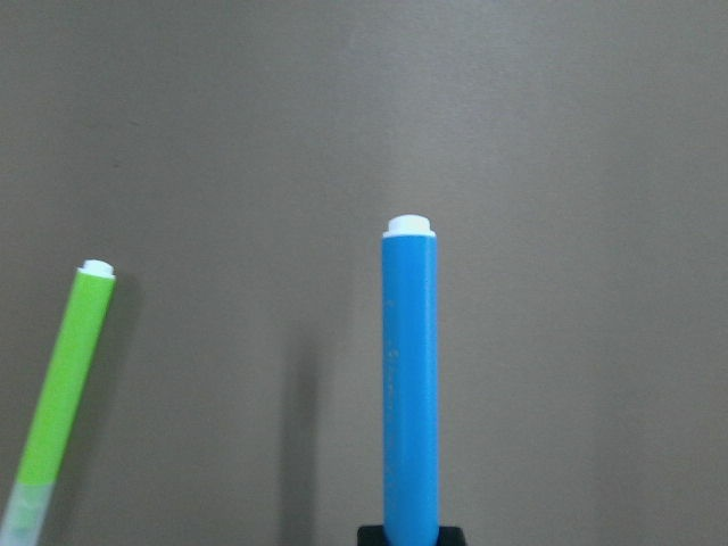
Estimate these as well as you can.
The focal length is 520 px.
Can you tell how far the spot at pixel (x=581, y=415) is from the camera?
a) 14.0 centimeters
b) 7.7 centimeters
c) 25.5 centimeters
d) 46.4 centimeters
c

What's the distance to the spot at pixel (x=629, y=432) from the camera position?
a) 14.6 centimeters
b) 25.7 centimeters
b

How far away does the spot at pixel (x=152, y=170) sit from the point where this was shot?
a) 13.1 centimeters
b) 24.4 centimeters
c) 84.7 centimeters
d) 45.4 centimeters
b

